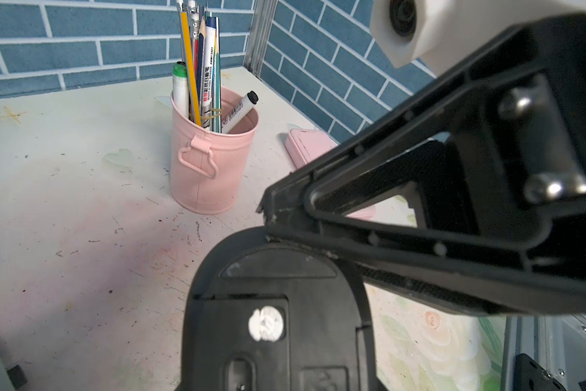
Question: If I want the fingers aimed exactly at the black mouse @ (x=277, y=304), how do I shift them without going forward? Give it in centimetres. Count right and up as positive.
Answer: +0.0, +4.2

Question: How far away from the fingertips is the receiver @ (x=15, y=375)? Give it in centimetres.
Answer: 22.7

Question: What's the distance to the black mouse @ (x=277, y=304) from the camera position? Give it in centimetres.
Answer: 6.7

